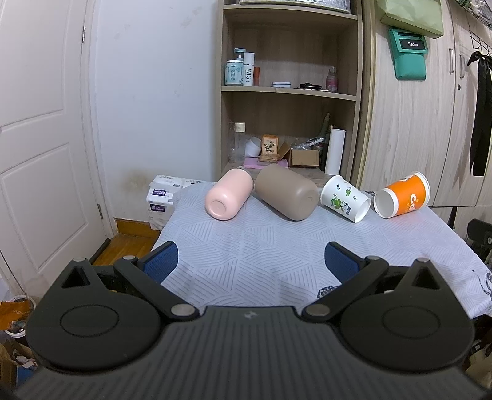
width across the pink cup @ (227, 195): 6.0 cm
the table @ (246, 246) vs the taupe cup @ (285, 192) farther: The taupe cup
the orange paper cup @ (403, 195) z-depth: 38.1 cm
the pink cup @ (227, 195) to the taupe cup @ (285, 192) straight line: 9.5 cm
Euclidean distance the white floral paper cup @ (345, 198) to the orange paper cup @ (403, 195): 13.5 cm
